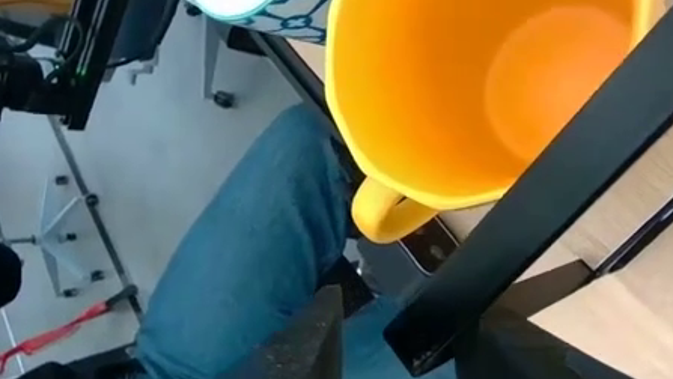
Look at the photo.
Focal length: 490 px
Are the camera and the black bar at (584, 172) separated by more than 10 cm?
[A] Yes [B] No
B
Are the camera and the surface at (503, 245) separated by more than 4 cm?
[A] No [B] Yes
B
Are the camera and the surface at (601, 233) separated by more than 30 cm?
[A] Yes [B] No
B
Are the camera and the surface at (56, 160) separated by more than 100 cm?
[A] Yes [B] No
A
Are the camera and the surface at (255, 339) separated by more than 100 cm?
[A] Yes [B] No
B
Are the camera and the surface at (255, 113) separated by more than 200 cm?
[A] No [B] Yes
A
